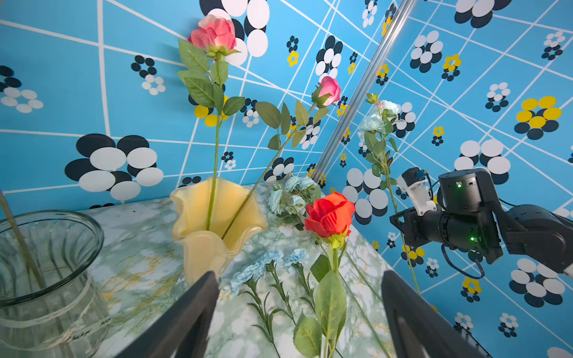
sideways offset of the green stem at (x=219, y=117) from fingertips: Left: 14.2 cm
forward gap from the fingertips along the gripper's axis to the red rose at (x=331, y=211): 15.6 cm
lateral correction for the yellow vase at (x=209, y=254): Left
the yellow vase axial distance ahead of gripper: 14.7 cm
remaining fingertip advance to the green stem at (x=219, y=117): 31.1 cm
